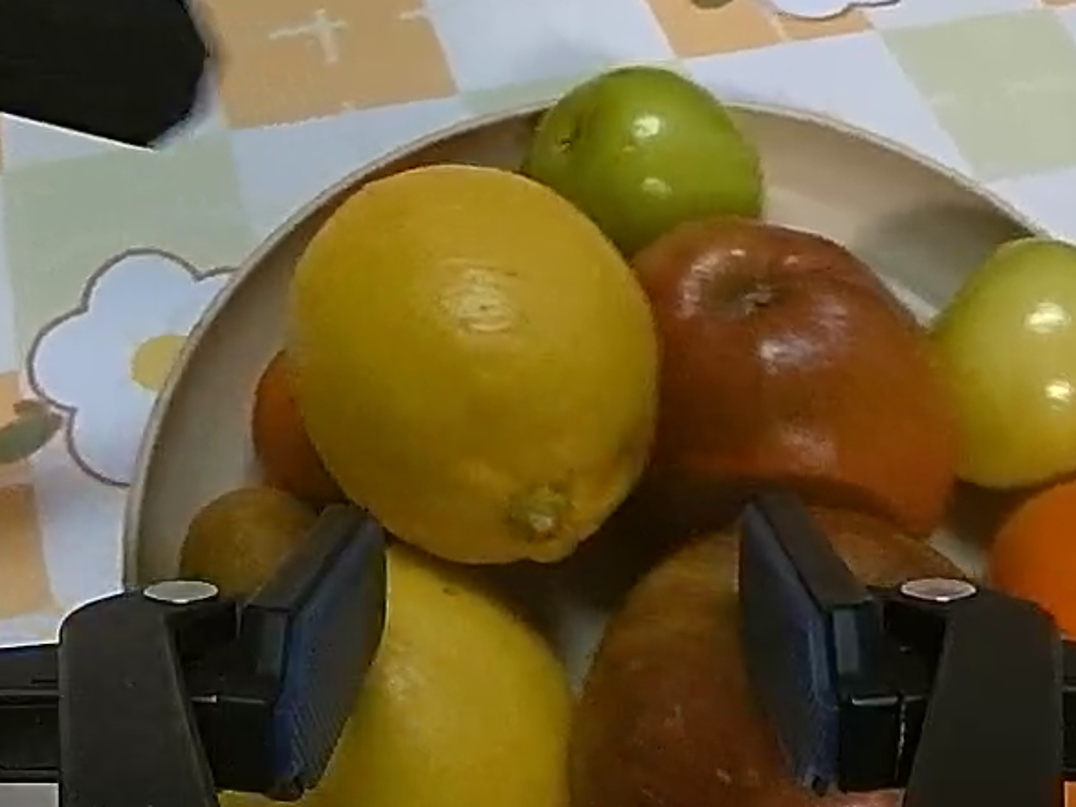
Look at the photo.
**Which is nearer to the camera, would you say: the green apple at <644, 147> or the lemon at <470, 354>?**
I'd say the lemon.

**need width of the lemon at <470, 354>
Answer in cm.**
5.3 centimetres

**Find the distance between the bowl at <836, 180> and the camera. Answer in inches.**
It's 11.2 inches away.

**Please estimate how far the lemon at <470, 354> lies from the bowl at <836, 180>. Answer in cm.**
Close to 12.6 centimetres.

